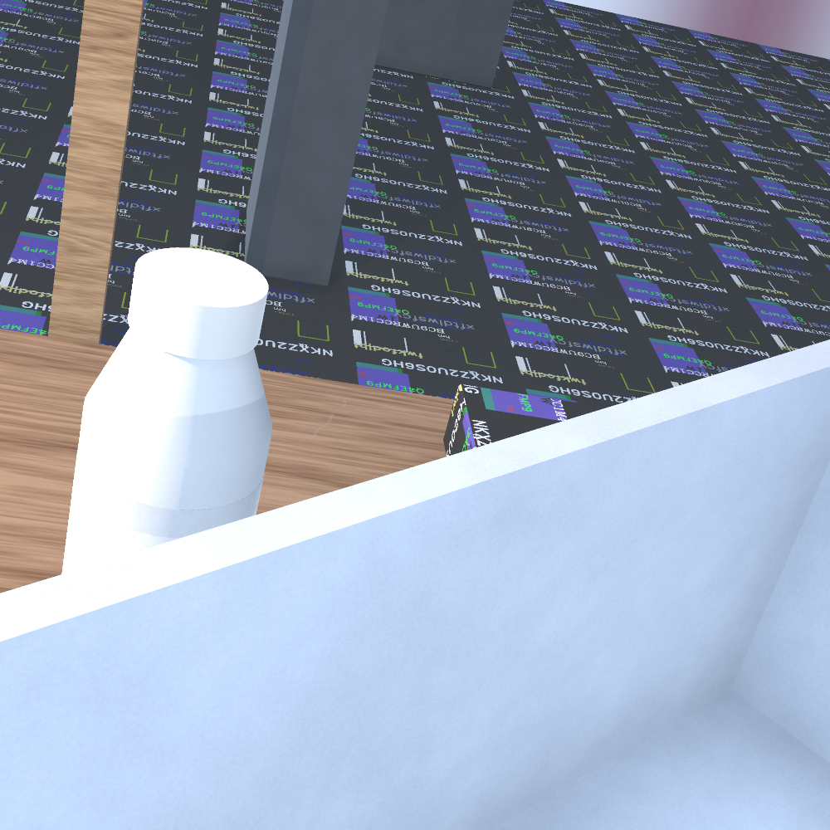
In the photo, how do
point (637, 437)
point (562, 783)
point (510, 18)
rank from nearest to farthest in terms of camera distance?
point (637, 437) < point (562, 783) < point (510, 18)

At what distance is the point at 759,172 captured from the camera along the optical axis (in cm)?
337.6

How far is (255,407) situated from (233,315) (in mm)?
26

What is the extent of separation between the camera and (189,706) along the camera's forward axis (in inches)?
9.11

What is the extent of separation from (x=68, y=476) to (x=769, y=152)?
335.1 cm

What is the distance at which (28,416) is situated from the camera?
0.470 meters

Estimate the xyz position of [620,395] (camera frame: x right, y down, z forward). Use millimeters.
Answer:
(315, -30, 2125)

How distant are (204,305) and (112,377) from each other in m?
0.032

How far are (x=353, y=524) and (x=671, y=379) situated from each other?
2025mm

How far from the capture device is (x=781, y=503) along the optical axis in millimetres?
371

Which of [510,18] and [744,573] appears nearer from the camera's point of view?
[744,573]

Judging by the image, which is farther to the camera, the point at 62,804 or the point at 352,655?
the point at 352,655

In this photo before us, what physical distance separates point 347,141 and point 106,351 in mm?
1631

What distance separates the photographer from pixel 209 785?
0.248 m

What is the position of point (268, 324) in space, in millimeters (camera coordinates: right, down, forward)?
(-218, -134, 2064)

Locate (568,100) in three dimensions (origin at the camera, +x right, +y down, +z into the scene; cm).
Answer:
(39.2, -80.5, 355.2)

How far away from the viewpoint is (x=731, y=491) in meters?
0.343

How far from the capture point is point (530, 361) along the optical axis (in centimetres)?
215.8

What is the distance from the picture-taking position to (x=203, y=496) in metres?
0.316

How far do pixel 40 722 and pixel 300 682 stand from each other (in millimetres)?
56

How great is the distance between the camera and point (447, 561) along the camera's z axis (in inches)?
10.46

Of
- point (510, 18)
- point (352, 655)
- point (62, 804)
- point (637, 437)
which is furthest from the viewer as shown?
point (510, 18)

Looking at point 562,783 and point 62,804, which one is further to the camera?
point 562,783
